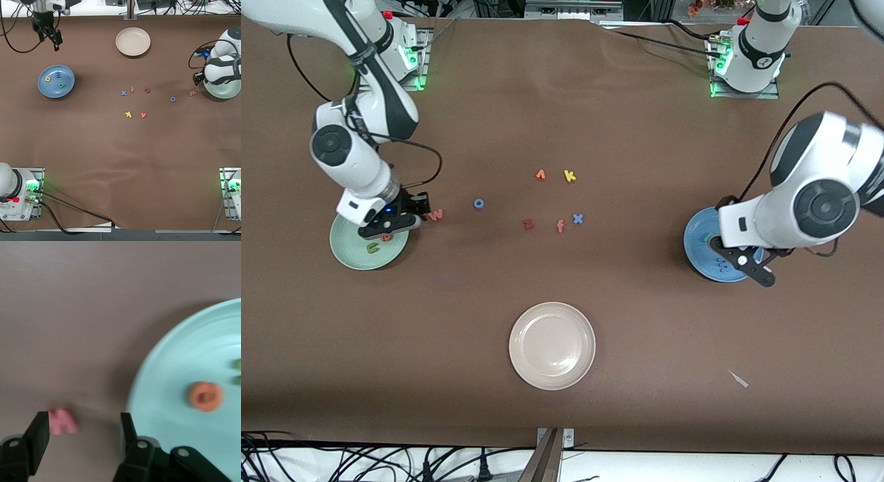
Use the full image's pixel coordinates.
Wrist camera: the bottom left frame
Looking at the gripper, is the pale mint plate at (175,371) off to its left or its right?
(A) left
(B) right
B
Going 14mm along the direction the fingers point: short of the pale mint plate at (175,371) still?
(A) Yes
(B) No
A
